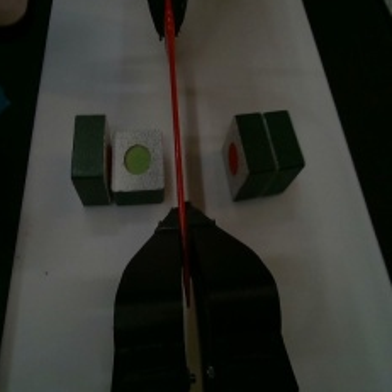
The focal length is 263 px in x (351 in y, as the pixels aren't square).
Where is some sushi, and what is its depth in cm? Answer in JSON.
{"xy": [119, 160], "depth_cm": 16.3}
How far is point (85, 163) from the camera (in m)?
0.148
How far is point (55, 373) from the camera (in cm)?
14.4
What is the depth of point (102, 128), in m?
0.157
